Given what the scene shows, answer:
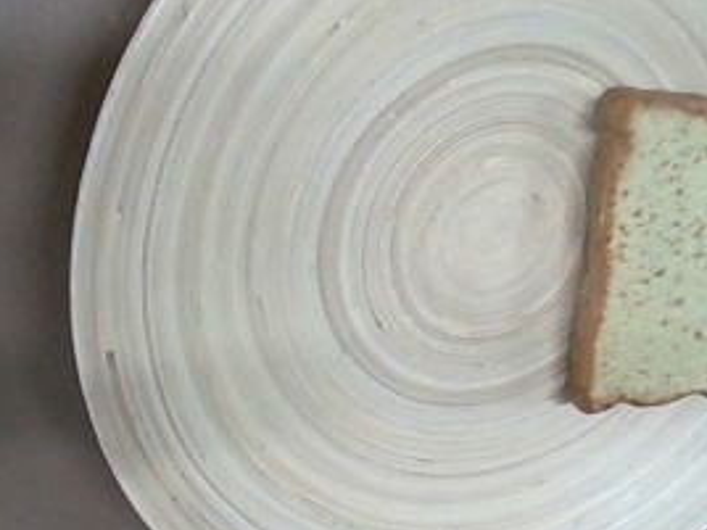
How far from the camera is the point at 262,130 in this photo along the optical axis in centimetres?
30.8

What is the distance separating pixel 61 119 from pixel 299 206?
7.9 centimetres

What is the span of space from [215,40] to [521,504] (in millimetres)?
217

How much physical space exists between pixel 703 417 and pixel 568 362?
61 mm

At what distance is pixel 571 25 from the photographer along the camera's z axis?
1.122 ft

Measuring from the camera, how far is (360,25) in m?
0.31

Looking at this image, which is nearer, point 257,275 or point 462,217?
point 257,275

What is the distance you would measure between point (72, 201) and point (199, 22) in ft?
0.25

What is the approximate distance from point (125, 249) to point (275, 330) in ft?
0.22

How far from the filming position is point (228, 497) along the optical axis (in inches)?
13.23

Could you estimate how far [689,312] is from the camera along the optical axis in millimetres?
372

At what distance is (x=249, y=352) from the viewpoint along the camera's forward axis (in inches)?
13.12

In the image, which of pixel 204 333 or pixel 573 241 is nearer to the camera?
pixel 204 333

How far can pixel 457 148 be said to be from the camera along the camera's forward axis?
347 mm

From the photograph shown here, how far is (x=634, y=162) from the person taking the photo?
35.1cm

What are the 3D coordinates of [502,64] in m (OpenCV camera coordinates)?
(0.047, -0.065, 0.339)

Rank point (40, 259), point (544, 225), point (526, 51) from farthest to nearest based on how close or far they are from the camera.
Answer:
point (544, 225)
point (526, 51)
point (40, 259)

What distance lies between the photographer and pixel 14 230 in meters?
0.31

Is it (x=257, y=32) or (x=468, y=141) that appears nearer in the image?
(x=257, y=32)

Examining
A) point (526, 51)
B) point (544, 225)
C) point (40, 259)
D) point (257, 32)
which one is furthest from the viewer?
point (544, 225)

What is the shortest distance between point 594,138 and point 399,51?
84mm

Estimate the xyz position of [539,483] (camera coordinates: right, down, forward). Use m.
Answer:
(0.071, 0.084, 0.398)

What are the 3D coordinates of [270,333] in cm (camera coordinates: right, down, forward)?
(-2.8, 2.3, 33.6)
